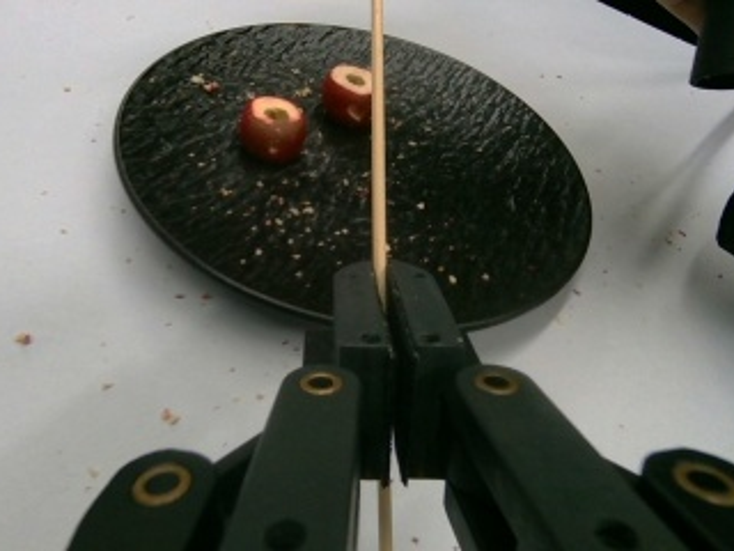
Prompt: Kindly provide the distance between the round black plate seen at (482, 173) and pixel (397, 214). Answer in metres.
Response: 0.057

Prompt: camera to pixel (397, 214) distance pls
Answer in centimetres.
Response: 21.5

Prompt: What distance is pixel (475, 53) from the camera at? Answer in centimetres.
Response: 35.7

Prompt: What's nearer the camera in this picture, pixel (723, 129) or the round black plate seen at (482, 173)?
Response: round black plate seen at (482, 173)

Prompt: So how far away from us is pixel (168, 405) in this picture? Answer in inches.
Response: 5.8

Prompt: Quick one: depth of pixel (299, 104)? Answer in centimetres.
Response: 25.1

